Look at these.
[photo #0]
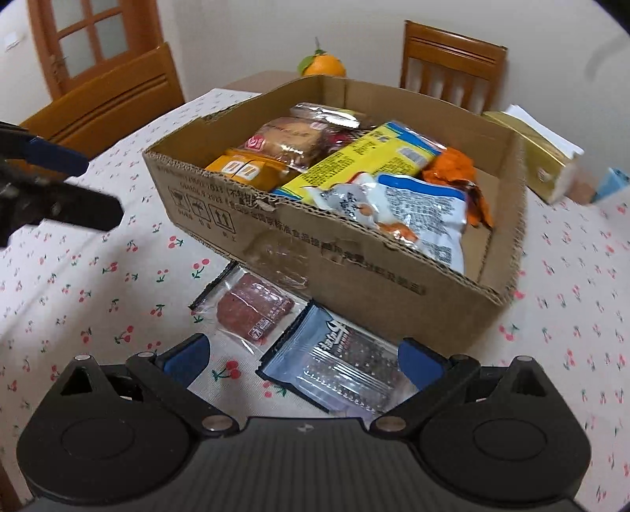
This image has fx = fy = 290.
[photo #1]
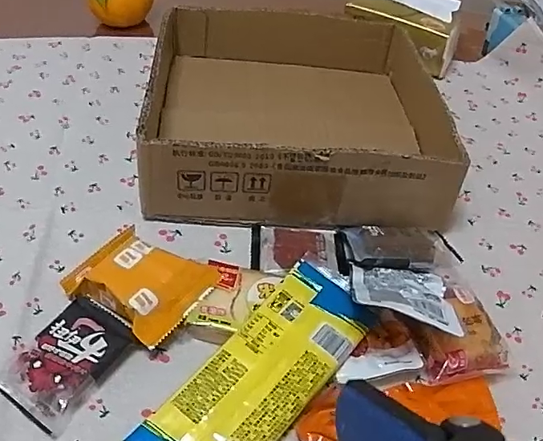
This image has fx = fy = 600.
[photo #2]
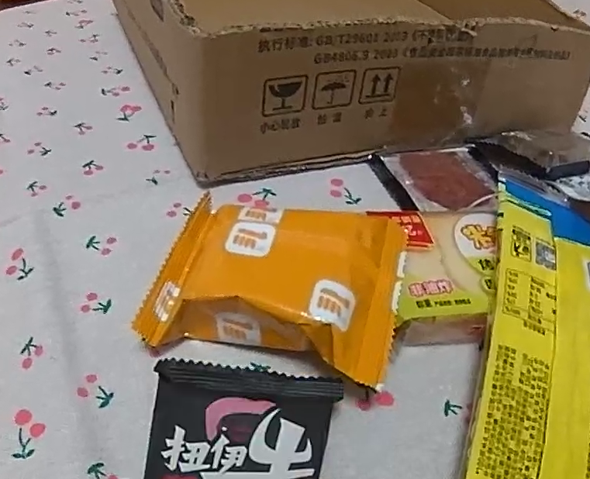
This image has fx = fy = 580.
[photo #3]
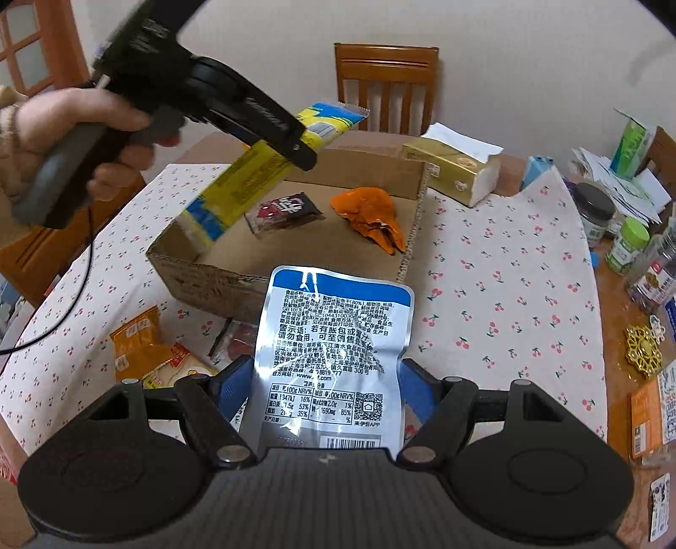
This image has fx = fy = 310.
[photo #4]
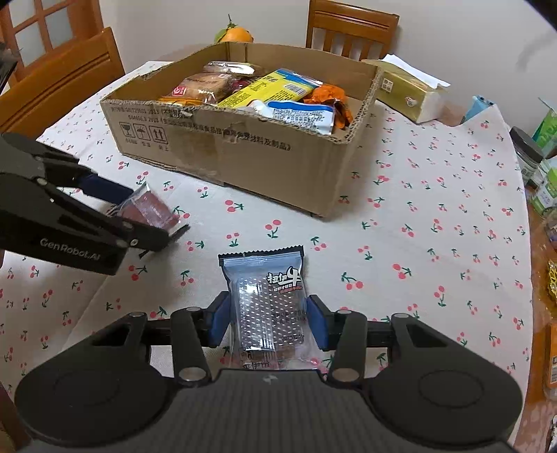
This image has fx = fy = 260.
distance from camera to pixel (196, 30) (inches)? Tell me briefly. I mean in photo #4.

About 43.0 in from the camera.

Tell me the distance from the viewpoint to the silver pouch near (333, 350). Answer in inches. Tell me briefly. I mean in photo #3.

Approximately 5.2 in.

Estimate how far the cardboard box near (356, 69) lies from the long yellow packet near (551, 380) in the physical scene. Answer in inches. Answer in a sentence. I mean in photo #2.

The distance is about 6.0 in.

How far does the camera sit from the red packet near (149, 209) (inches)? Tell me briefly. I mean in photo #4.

Looks like 7.7 in.

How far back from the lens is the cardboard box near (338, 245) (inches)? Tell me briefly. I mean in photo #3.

14.3 in, roughly.

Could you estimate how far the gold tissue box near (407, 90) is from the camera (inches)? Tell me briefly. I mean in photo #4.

11.8 in.

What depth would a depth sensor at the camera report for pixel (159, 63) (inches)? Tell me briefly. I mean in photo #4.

About 18.2 in from the camera.

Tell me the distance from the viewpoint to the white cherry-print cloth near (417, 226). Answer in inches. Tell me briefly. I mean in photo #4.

8.3 in or so.

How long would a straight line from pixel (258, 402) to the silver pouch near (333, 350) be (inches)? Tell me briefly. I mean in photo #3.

Just about 1.5 in.

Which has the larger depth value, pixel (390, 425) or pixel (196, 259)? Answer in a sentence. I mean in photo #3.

Pixel (196, 259) lies farther out.

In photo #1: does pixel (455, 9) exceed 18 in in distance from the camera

yes

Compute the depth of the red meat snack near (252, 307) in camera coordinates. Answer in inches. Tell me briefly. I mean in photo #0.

7.3 in or so.

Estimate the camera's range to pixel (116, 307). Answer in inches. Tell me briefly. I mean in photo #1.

Close to 14.8 in.

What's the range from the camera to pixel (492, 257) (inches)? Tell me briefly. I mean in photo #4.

Looks like 7.6 in.

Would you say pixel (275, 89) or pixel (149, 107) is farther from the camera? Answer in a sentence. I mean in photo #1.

I think pixel (275, 89).

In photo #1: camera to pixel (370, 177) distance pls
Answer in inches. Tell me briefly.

About 17.4 in from the camera.

